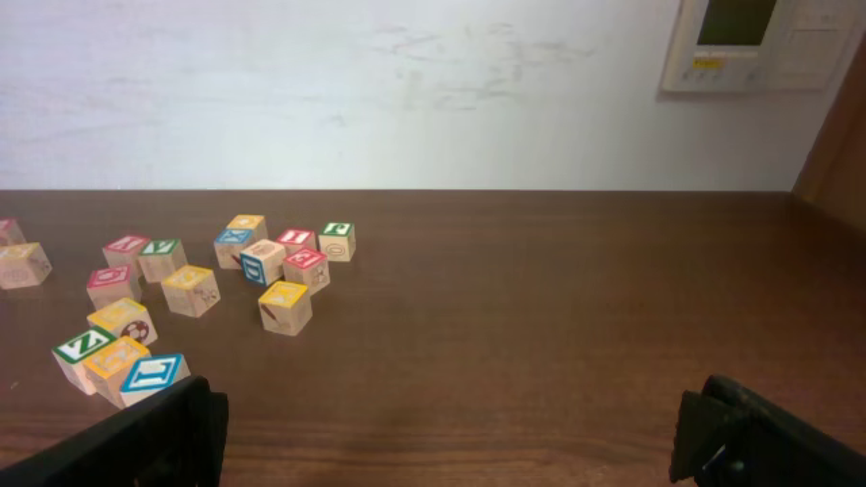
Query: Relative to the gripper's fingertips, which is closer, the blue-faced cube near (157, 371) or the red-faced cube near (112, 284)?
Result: The blue-faced cube
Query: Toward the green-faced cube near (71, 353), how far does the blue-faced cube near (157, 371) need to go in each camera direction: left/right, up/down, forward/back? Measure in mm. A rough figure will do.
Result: 67 mm to the left, then 8 mm up, then 13 mm forward
